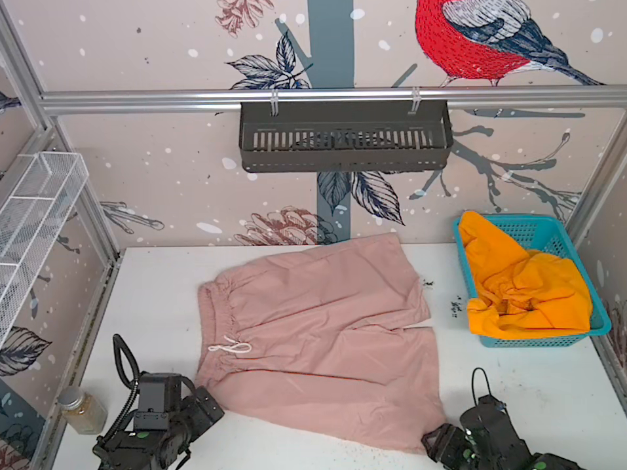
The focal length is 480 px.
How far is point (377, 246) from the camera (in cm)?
121.7
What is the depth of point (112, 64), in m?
0.904
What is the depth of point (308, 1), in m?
0.845
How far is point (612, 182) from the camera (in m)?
1.075
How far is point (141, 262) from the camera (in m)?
1.224
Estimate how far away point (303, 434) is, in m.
0.903
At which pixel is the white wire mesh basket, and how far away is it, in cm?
(4, 250), 80.2 cm
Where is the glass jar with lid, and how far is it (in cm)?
(78, 407), 85.1 cm
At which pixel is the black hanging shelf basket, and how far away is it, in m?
(413, 134), 0.956 m
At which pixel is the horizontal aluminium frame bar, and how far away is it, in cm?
(238, 101), 93.4 cm
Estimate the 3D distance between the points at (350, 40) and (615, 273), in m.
0.774
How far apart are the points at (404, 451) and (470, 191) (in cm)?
63.1
